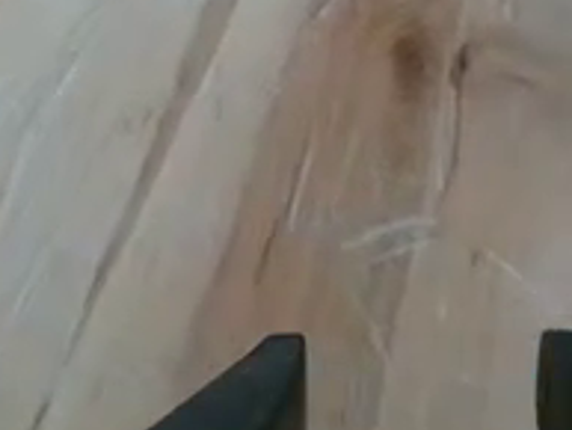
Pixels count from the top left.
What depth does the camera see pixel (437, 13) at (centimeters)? 20.0
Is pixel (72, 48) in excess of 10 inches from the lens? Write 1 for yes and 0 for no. 0
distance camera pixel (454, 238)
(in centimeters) 16.1
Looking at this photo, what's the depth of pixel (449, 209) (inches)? 6.5
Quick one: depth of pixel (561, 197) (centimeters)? 17.0
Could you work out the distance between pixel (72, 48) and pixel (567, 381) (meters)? 0.119
